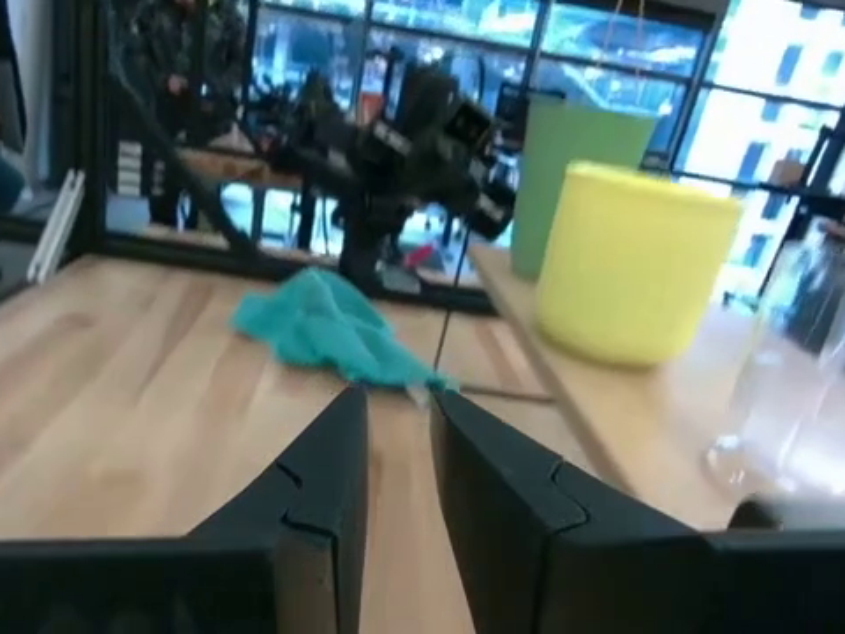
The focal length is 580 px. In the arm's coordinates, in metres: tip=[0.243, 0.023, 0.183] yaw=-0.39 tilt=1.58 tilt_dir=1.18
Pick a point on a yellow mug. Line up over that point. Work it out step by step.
Yellow mug: at (627, 256)
Where the gripper would land: below the picture
Offset right in the picture ≈ 0.116 m
Offset up in the picture ≈ 0.167 m
Picture right, in the arm's axes = (cos(yaw), sin(yaw)) = (cos(-0.39), sin(-0.39)) = (0.925, -0.380)
Picture up, in the arm's axes = (-sin(yaw), cos(yaw)) = (0.380, 0.925)
Move = offset right × picture right + offset up × picture up = 0.116 × (0.925, -0.380) + 0.167 × (0.380, 0.925) = (0.171, 0.110) m
Goal = tip + move = (0.243, 0.023) + (0.171, 0.110) = (0.414, 0.133) m
Distance to move = √(0.171² + 0.110²) = 0.203 m
Lined up before moving (within 0.02 m)? 0.203 ≥ 0.02, so no
